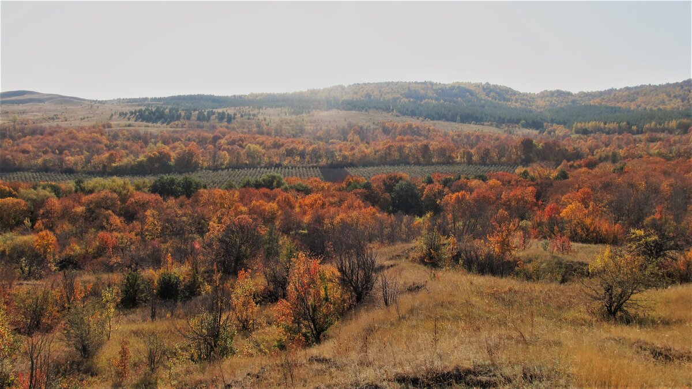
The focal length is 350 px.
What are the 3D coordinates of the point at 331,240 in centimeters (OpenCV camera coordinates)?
(-184, 578, 4372)

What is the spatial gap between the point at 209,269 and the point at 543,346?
3368cm

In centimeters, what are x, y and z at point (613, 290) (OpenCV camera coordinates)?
(1109, 399, 1448)

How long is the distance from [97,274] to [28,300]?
18.4 metres

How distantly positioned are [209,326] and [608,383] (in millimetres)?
14071

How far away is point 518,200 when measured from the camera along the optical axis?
64.6 m

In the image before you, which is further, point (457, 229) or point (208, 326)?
point (457, 229)

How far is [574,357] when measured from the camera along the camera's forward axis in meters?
9.11

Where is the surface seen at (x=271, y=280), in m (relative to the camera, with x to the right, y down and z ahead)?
(-5.44, 6.30, 25.61)

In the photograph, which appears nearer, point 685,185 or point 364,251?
point 364,251

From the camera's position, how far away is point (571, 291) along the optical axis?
18.4 meters

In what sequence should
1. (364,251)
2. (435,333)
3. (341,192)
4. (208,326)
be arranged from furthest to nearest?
(341,192)
(364,251)
(208,326)
(435,333)

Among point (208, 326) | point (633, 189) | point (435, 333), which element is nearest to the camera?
point (435, 333)

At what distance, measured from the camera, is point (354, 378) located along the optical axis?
9617mm

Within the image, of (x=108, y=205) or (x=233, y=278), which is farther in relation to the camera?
(x=108, y=205)

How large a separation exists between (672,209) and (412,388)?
59.2 meters

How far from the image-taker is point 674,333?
12.0 metres

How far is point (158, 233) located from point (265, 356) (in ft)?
164

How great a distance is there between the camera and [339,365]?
36.7 ft

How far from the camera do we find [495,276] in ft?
79.2

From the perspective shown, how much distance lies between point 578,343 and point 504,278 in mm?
13228

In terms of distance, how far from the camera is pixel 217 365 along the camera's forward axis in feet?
45.8

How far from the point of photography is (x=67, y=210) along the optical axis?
59.0 meters
